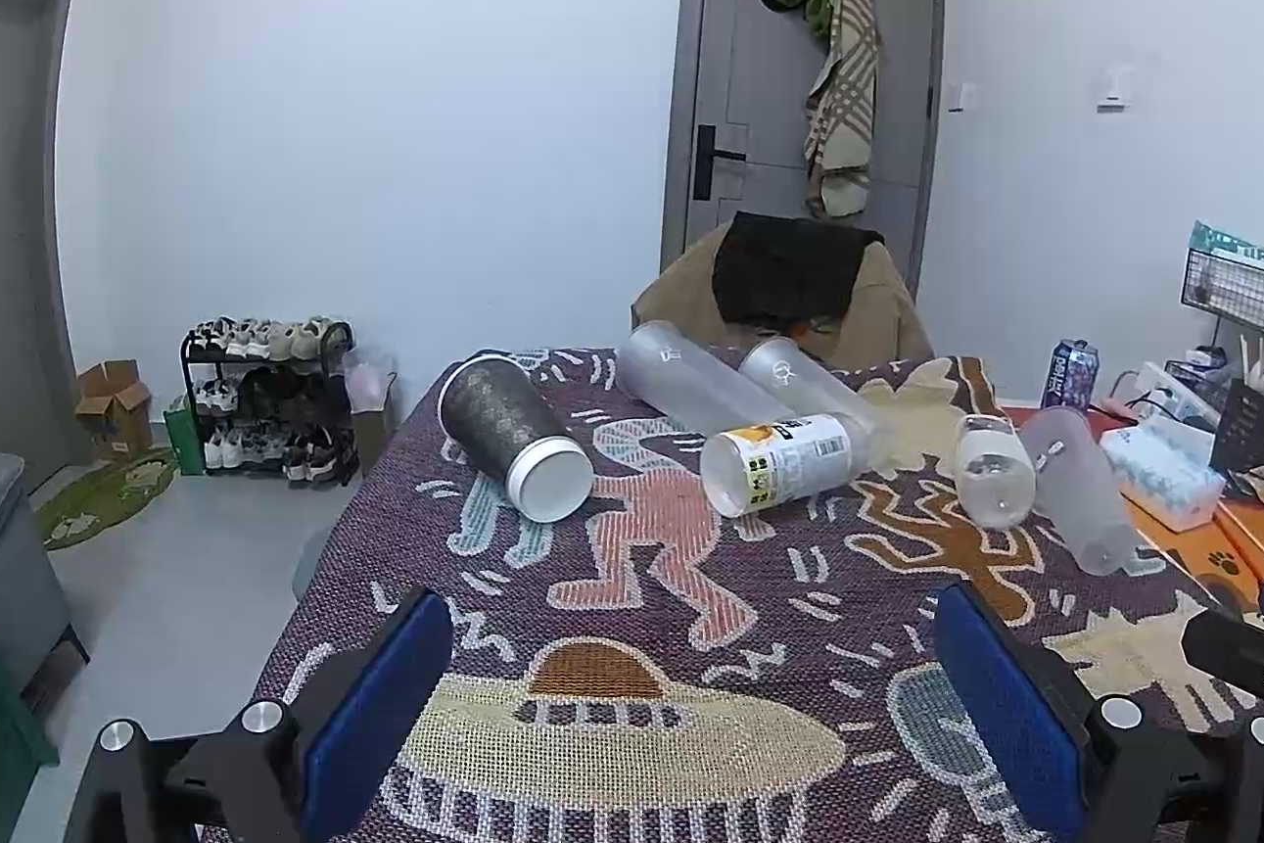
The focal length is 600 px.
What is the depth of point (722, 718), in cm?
27.2
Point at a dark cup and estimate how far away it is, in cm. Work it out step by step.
Location: (492, 409)
Edge pixels: (479, 469), (552, 408)
Span in pixels = sqrt((552 - 479)**2 + (469 - 408)**2) = 95 px
Real span ~ 7.2 cm
Distance from the camera = focal length * real span / span in pixels = 600 * 7.2 / 95 = 45.5 cm
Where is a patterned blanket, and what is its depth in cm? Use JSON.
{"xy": [699, 807], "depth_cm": 22.5}
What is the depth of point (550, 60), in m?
1.557
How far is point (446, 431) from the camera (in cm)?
47.8
